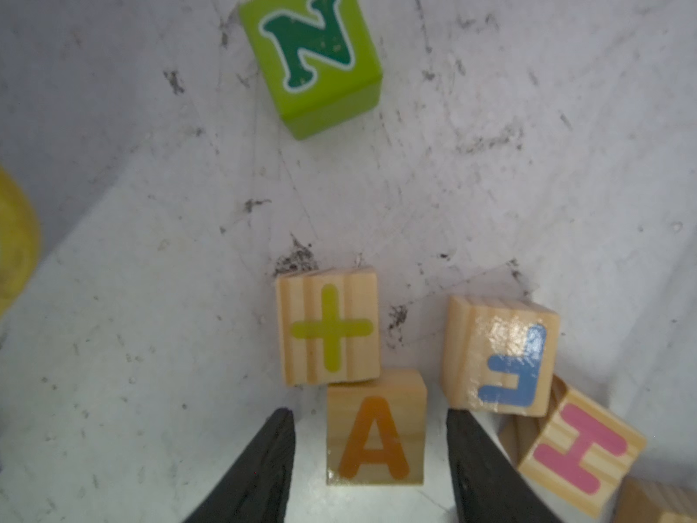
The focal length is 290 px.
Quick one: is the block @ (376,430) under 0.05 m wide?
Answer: Yes.
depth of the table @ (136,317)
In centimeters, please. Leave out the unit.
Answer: 9.9
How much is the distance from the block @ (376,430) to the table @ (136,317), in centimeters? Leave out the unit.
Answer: 8.7
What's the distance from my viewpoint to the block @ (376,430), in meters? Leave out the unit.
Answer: 0.089
